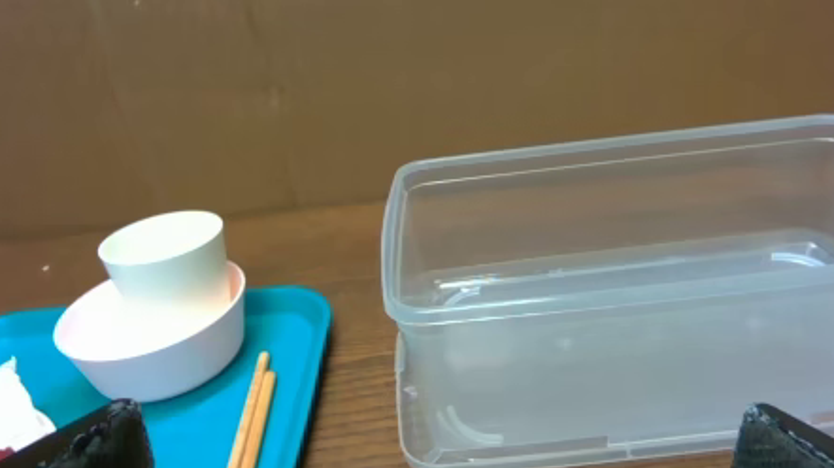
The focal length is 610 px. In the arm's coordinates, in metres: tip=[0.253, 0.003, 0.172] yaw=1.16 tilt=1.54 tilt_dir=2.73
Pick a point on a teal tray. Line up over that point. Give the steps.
Teal tray: at (193, 419)
Going straight down, the gripper lands: below the picture
Gap right in the picture ≈ -0.172 m
Gap up in the picture ≈ 0.204 m
Picture right, in the arm's axes = (cos(yaw), sin(yaw)) = (cos(1.16), sin(1.16)) = (0.399, 0.917)
Picture up, in the arm's axes = (-sin(yaw), cos(yaw)) = (-0.917, 0.399)
Move = gap right × picture right + gap up × picture up = -0.172 × (0.399, 0.917) + 0.204 × (-0.917, 0.399) = (-0.256, -0.076) m
New position = tip + move = (0.253, 0.003) + (-0.256, -0.076) = (-0.003, -0.073) m
Distance to move = √((-0.256)² + (-0.076)²) = 0.267 m
Lined up before the move (within 0.02 m)? 0.267 ≥ 0.02, so no
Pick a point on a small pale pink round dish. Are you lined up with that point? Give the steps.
Small pale pink round dish: at (144, 361)
Going straight down, the gripper lands: below the picture
Gap right in the picture ≈ -0.191 m
Gap up in the picture ≈ 0.211 m
Picture right, in the arm's axes = (cos(yaw), sin(yaw)) = (cos(1.16), sin(1.16)) = (0.399, 0.917)
Picture up, in the arm's axes = (-sin(yaw), cos(yaw)) = (-0.917, 0.399)
Move = gap right × picture right + gap up × picture up = -0.191 × (0.399, 0.917) + 0.211 × (-0.917, 0.399) = (-0.270, -0.091) m
New position = tip + move = (0.253, 0.003) + (-0.270, -0.091) = (-0.017, -0.088) m
Distance to move = √((-0.270)² + (-0.091)²) = 0.285 m
Lined up (within 0.02 m)? 0.285 ≥ 0.02, so no
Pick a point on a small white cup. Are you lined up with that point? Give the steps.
Small white cup: at (165, 251)
Going straight down, the gripper lands: below the picture
Gap right in the picture ≈ -0.195 m
Gap up in the picture ≈ 0.278 m
Picture right, in the arm's axes = (cos(yaw), sin(yaw)) = (cos(1.16), sin(1.16)) = (0.399, 0.917)
Picture up, in the arm's axes = (-sin(yaw), cos(yaw)) = (-0.917, 0.399)
Move = gap right × picture right + gap up × picture up = -0.195 × (0.399, 0.917) + 0.278 × (-0.917, 0.399) = (-0.333, -0.068) m
New position = tip + move = (0.253, 0.003) + (-0.333, -0.068) = (-0.080, -0.065) m
Distance to move = √((-0.333)² + (-0.068)²) = 0.340 m
Lined up (within 0.02 m)? 0.340 ≥ 0.02, so no
